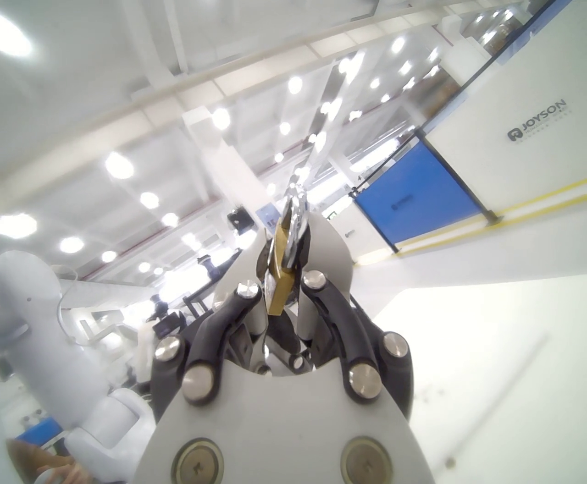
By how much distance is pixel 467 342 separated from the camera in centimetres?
36.7

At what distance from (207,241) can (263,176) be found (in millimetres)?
2210

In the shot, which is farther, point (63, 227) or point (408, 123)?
point (408, 123)

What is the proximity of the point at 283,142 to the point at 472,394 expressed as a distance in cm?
454.4

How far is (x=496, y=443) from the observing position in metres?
0.213

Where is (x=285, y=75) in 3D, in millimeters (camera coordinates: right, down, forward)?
(-22, -1959, 2644)

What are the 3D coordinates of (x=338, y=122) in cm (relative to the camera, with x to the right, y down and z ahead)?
(105.0, -230.7, 445.3)

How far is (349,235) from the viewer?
13.872 ft

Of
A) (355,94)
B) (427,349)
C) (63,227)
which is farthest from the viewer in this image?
(355,94)

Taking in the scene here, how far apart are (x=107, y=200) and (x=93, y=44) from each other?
1941mm

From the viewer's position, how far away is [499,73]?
1.383m

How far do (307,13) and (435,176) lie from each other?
257.7 centimetres

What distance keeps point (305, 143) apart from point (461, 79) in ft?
10.632

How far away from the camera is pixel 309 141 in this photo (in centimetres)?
484.6

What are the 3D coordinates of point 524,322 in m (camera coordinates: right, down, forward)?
(0.377, 0.139, 0.318)

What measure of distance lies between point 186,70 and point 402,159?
2635mm

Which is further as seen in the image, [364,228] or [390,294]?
[364,228]

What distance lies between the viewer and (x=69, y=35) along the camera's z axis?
152.1cm

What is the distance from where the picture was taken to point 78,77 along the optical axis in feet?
5.917

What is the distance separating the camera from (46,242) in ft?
9.238

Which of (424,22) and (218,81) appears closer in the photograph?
(218,81)

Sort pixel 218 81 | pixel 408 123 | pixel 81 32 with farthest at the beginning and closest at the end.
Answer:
pixel 408 123, pixel 218 81, pixel 81 32

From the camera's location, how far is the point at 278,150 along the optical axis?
14.644 feet
